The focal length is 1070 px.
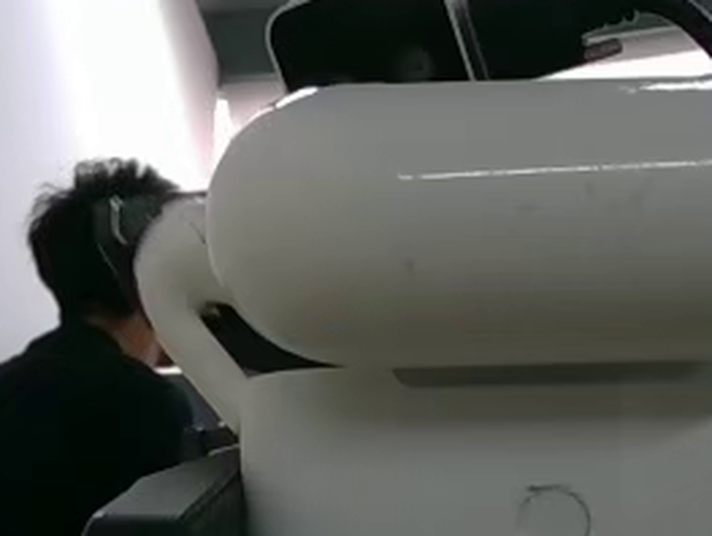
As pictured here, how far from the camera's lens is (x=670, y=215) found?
0.241 ft

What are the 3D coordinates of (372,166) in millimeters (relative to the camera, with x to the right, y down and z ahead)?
(1, -7, 77)

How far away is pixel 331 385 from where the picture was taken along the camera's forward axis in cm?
8.8

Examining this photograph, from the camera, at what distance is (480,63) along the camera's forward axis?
226 mm

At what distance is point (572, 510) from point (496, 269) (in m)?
0.022

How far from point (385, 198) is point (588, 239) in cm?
1.4

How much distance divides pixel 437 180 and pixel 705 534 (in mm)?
35

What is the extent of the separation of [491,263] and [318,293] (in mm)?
13

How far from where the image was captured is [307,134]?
0.079 metres

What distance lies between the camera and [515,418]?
85 mm

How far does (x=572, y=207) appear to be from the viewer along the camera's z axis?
7.5 cm

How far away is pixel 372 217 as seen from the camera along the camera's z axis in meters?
0.077

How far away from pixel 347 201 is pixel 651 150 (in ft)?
0.071

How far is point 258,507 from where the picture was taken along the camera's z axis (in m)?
0.088

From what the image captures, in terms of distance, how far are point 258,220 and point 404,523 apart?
0.027 meters

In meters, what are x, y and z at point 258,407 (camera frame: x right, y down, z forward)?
(-0.008, 0.012, 0.089)

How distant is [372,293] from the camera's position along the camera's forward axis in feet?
0.255

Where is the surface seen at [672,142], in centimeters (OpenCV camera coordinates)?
(2.2, -0.9, 7.5)
